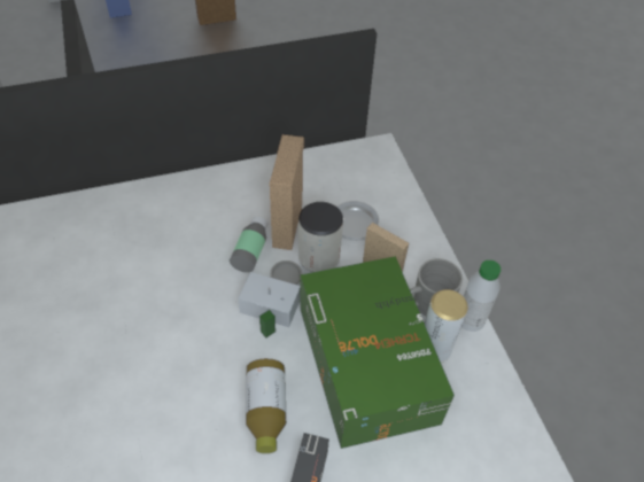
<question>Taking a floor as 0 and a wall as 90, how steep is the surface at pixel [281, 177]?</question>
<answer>0 deg</answer>
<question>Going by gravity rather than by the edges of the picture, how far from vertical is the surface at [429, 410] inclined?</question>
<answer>0 deg</answer>
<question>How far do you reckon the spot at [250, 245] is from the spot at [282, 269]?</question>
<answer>0.072 m</answer>
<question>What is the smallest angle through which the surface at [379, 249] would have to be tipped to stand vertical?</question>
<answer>0 deg</answer>
